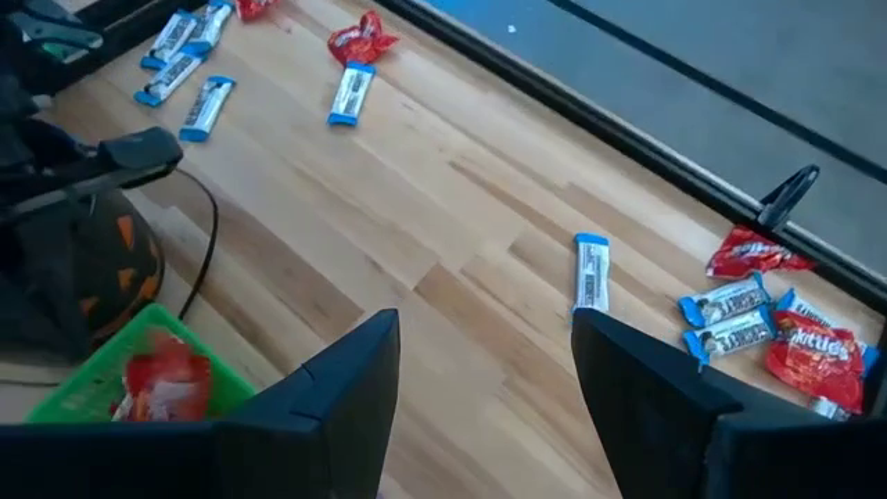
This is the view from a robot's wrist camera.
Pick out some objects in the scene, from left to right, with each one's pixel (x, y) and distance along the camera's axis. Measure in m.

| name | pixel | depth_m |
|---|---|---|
| green plastic bin | [89, 395] | 0.345 |
| red candy bag | [171, 383] | 0.337 |
| red candy bag | [366, 42] | 0.555 |
| red candy bag | [744, 251] | 0.442 |
| red candy bag | [817, 359] | 0.401 |

